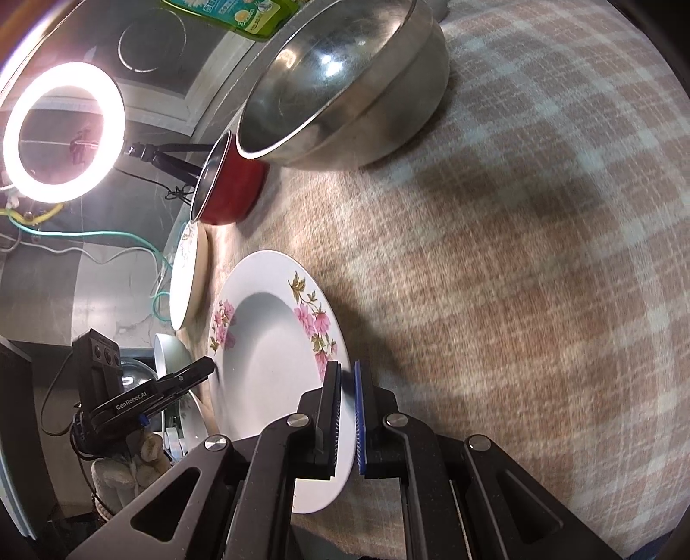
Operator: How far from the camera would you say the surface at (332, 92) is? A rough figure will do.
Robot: About 142mm.
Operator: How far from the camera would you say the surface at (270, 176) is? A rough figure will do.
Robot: About 243mm.
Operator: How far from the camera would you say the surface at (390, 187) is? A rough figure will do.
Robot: About 145mm.
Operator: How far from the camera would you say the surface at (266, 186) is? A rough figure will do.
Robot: About 246mm.
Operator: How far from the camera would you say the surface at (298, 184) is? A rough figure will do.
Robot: About 204mm.
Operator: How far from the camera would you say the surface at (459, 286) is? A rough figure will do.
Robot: About 118mm.
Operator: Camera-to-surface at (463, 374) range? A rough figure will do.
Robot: 113mm or so.
